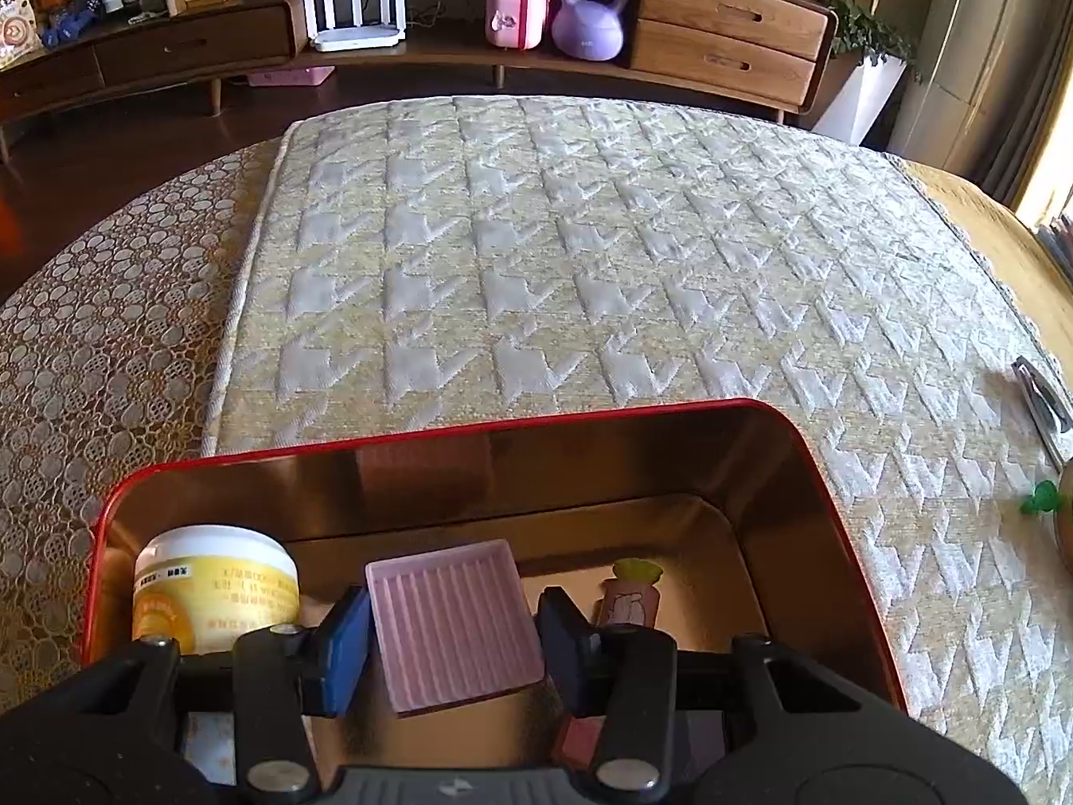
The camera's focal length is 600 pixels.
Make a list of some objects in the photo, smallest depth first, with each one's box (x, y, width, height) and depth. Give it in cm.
- yellow and white jar: [132, 525, 167, 129], 12.7 cm
- brown rectangular tray: [82, 400, 822, 378], 17.2 cm
- white plant pot: [813, 57, 94, 88], 116.9 cm

